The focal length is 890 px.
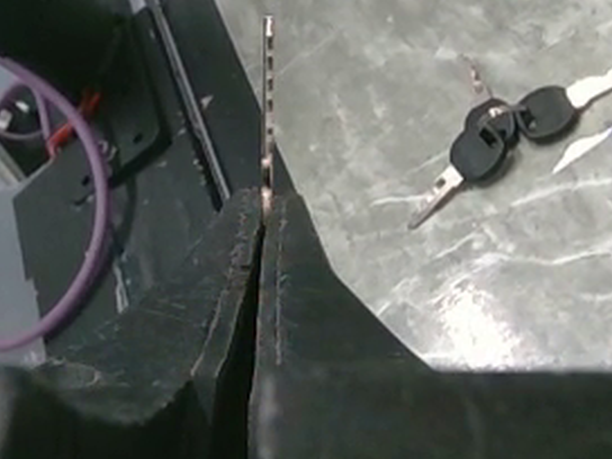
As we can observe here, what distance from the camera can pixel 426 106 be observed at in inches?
15.48

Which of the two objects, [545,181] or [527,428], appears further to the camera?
[545,181]

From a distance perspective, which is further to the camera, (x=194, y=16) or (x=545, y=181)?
(x=194, y=16)

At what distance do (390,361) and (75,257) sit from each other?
42.4cm

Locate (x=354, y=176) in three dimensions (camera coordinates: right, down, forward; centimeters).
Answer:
(2.2, -2.4, 40.2)

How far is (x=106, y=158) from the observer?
49.1 cm

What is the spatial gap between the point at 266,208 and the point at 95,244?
0.344m

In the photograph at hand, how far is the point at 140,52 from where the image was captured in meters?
0.518

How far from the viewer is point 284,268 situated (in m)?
0.108

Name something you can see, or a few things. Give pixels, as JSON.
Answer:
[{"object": "thin silver key", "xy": [266, 95]}]

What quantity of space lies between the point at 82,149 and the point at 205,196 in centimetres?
10.3

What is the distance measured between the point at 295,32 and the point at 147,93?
0.096 m

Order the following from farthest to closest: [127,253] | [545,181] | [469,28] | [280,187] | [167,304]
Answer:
[127,253] → [280,187] → [469,28] → [545,181] → [167,304]

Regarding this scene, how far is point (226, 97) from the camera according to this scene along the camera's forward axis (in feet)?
1.561

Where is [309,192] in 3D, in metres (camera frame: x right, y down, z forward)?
(0.001, -0.018, 0.414)

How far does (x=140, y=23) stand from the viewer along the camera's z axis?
0.537m

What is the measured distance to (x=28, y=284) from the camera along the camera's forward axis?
1.644ft

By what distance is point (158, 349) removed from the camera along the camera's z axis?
84mm
